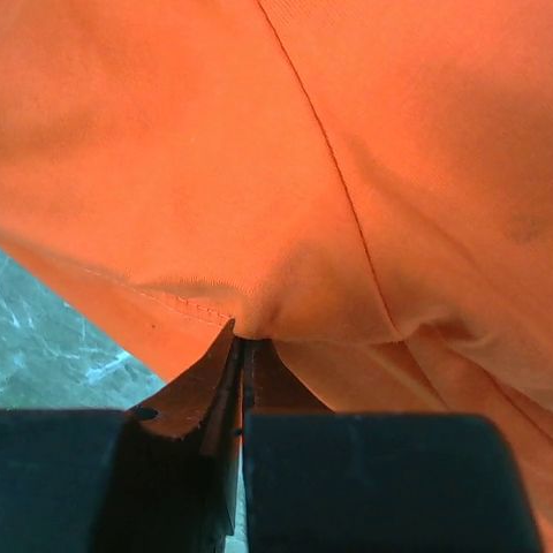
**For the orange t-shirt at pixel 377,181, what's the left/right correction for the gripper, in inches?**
1.2 to the right

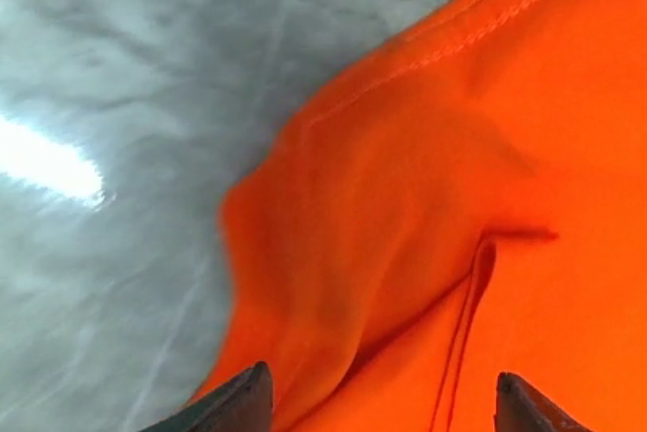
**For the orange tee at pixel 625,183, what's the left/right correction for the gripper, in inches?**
3.1 to the right

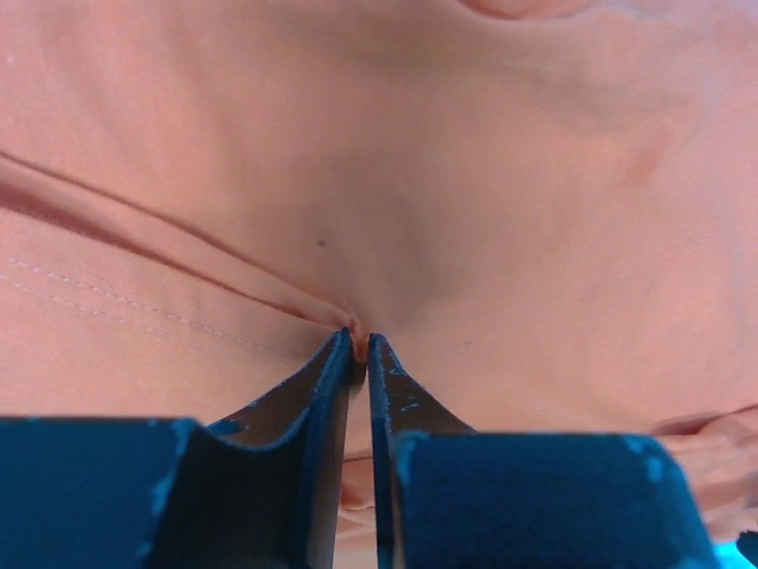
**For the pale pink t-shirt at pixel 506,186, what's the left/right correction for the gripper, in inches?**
1.8 to the right

